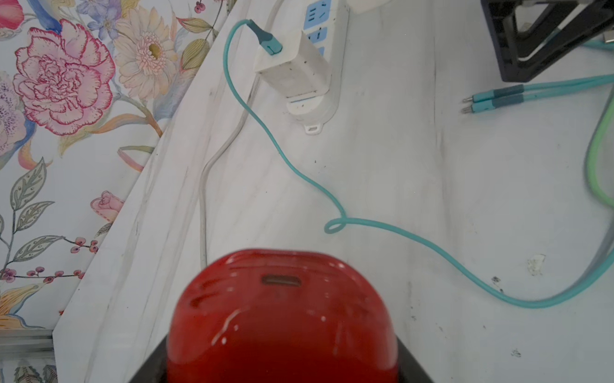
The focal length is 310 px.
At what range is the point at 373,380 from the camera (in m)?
0.07

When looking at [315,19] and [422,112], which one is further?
[315,19]

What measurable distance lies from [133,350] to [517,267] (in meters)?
0.44

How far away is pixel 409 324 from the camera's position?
237mm

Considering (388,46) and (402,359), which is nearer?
(402,359)

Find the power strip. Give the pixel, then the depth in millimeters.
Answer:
(321, 11), 344 millimeters

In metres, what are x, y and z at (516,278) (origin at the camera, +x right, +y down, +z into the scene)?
(0.131, 0.050, 0.211)

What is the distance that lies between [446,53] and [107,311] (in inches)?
21.58

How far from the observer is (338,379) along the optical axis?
0.07 meters

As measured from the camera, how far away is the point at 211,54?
1.673 ft

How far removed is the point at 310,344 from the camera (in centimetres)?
6.6

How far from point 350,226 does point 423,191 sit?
0.07m

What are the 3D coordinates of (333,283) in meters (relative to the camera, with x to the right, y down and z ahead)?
(0.006, 0.020, 0.073)

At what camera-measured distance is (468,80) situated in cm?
26.1

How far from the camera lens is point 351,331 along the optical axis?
2.69 inches

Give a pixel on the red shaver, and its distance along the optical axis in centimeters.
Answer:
(275, 321), 6.7 centimeters

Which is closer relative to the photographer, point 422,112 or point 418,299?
point 418,299

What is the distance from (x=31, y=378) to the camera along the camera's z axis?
524 mm

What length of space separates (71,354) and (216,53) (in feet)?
1.70
